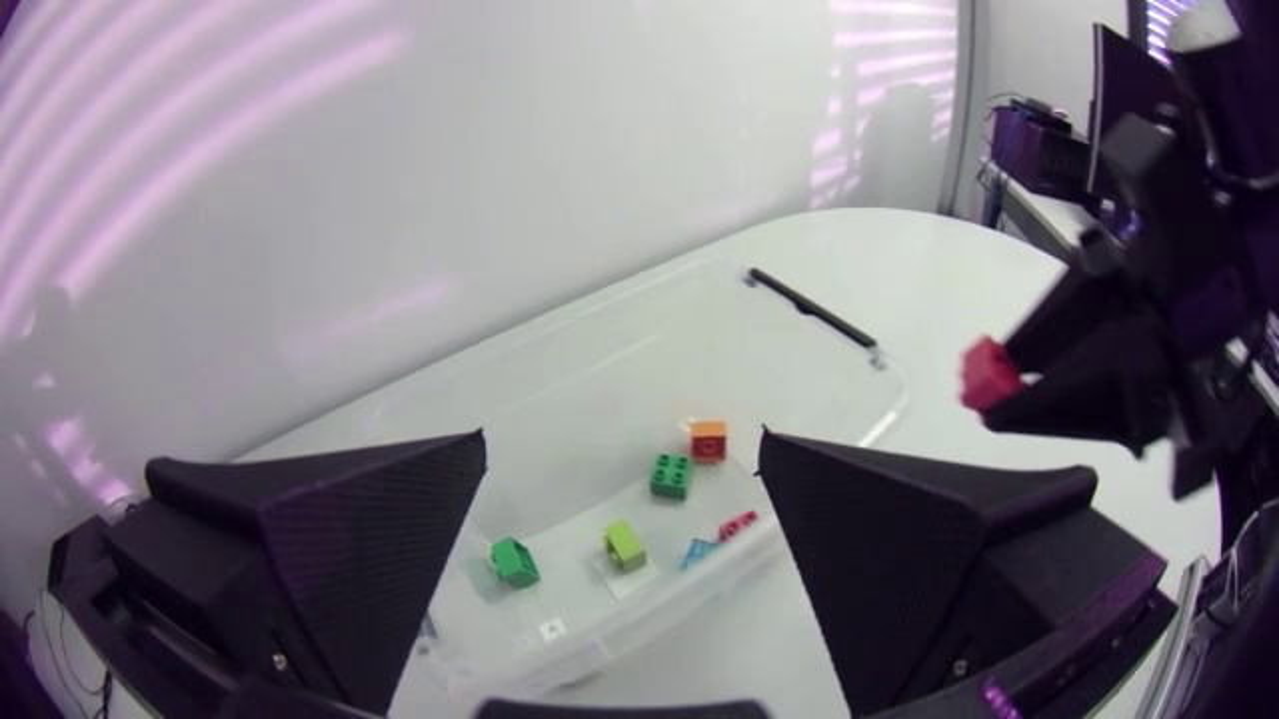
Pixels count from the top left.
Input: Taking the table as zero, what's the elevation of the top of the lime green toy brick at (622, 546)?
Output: Around 1.5 inches.
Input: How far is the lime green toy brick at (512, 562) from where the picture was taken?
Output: Around 11.9 inches.
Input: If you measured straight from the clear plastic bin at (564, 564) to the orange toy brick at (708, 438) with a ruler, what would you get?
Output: Around 6.5 inches.
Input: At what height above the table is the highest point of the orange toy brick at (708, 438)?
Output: Around 1.4 inches.
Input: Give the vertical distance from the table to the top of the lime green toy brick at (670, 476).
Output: Around 1.1 inches.
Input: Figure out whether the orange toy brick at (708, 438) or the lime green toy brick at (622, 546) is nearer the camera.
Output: The lime green toy brick.
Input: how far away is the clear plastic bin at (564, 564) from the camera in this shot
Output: Around 13.0 inches.
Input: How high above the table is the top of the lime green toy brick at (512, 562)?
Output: Around 1.5 inches.
